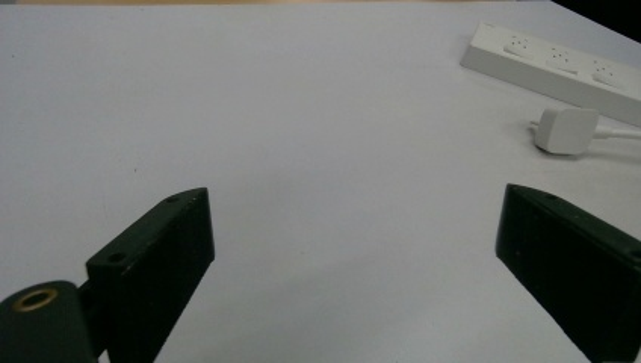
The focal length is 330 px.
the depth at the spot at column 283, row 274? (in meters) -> 0.164
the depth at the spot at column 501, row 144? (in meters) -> 0.267
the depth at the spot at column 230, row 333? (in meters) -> 0.142
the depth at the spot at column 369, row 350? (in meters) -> 0.145
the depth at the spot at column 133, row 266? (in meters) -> 0.062
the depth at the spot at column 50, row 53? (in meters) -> 0.265
